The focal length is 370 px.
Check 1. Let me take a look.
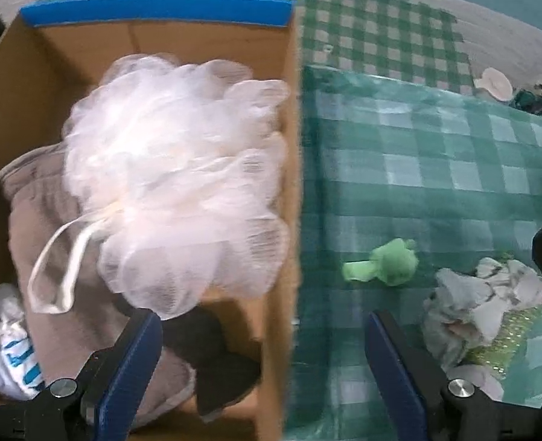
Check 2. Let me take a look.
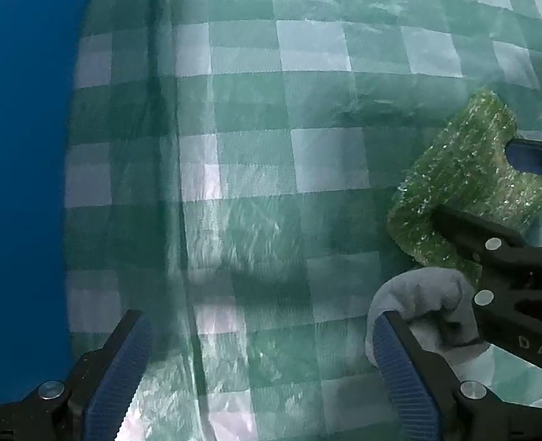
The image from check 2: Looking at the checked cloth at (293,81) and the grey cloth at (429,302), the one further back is the checked cloth.
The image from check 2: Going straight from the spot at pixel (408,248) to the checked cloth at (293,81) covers 0.098 m.
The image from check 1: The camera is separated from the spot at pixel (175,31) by 0.255 m.
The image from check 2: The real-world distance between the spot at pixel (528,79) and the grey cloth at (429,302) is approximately 0.173 m.
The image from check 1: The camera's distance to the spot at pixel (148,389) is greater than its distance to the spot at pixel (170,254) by 0.036 m.
